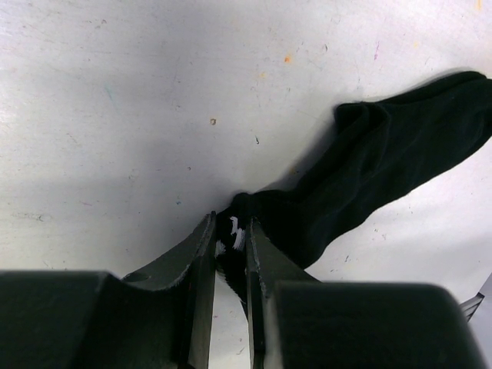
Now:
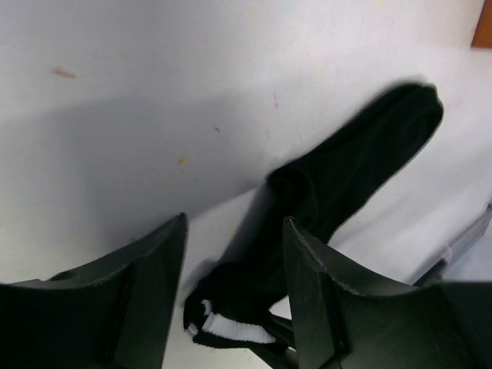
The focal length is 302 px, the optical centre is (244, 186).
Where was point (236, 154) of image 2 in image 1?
[328, 85]
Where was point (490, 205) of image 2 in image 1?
[478, 293]
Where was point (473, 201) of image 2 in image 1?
[469, 277]
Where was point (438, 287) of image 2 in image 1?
on the gripper
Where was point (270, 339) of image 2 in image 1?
hidden
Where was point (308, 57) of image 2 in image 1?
[413, 26]
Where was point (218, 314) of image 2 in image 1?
moved
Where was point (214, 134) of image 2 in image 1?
[321, 51]
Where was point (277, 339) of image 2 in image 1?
hidden
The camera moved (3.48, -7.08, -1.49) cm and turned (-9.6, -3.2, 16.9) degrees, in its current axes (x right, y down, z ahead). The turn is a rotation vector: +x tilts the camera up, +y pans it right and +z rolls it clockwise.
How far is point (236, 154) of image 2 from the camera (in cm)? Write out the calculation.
In image 1: (328, 85)
Lens distortion: small
Without the rotation = (328, 85) rotated by (9.6, 3.2, -16.9) degrees = (310, -2)
Shift in y = -2 − 154 = -156 px
Pixels from centre = -2 − 186 = -188 px
Depth = (focal length × move down − pixels from centre × move ahead) / shift = (302 × (-7.08) − (-188) × (-1.49)) / (-156) = (-2138.16 − 280.12) / (-156) = -2418.28 / (-156) = 15.5 cm
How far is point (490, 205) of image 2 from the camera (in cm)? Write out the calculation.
In image 1: (478, 293)
Lens distortion: small
Without the rotation = (478, 293) rotated by (9.6, 3.2, -16.9) degrees = (514, 168)
Shift in y = 168 − 205 = -37 px
Pixels from centre = 168 − 186 = -18 px
Depth = (focal length × move down − pixels from centre × move ahead) / shift = (302 × (-7.08) − (-18) × (-1.49)) / (-37) = (-2138.16 − 26.82) / (-37) = -2164.98 / (-37) = 58.5 cm
